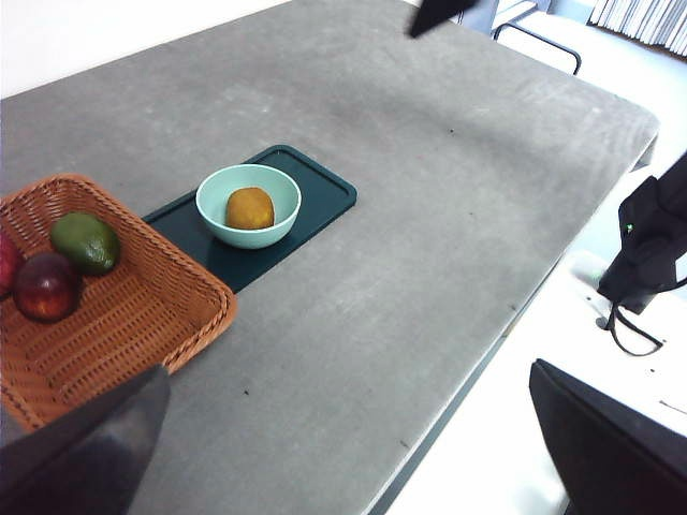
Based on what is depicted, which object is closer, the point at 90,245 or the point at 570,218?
the point at 90,245

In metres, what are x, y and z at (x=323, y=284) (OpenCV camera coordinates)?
(-0.033, 0.032, 0.573)

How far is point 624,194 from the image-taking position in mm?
761

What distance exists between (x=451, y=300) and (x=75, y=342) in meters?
0.402

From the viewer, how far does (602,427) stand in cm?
9.1

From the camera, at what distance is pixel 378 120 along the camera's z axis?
2.661 feet

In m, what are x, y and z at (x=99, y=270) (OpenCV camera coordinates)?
(-0.265, 0.014, 0.515)

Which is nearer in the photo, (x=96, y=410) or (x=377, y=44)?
(x=96, y=410)

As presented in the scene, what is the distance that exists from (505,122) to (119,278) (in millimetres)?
656

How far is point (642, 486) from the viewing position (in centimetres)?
8.1

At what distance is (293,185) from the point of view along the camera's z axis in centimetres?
60.4

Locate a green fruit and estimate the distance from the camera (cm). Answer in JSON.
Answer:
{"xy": [85, 241], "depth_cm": 50.1}

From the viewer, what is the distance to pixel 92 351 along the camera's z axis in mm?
477

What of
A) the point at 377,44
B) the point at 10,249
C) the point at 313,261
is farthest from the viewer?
the point at 377,44

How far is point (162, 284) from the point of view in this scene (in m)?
0.517

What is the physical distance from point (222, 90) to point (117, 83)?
0.168 m

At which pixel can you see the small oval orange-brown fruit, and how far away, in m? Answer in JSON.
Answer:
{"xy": [248, 206], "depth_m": 0.574}

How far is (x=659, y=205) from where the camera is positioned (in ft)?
1.643

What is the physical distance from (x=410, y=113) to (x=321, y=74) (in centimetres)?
18.6

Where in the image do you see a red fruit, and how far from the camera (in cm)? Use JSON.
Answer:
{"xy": [45, 285], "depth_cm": 45.9}
